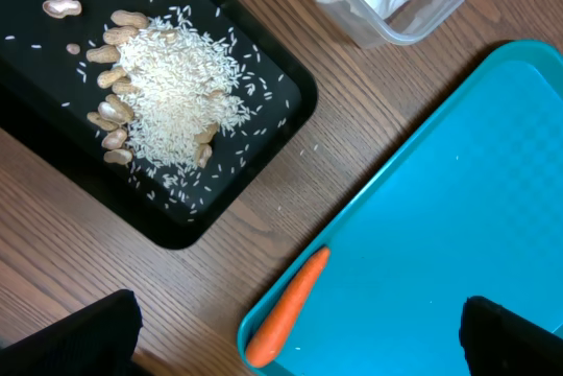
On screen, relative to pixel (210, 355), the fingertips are higher.
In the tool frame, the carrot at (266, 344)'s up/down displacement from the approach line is 20.3cm down.
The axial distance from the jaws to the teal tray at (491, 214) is 22.4cm.
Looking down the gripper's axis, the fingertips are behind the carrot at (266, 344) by 15.3cm.
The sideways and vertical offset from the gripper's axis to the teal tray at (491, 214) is 19.2cm to the right and 10.1cm down.
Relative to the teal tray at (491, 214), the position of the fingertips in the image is lower.
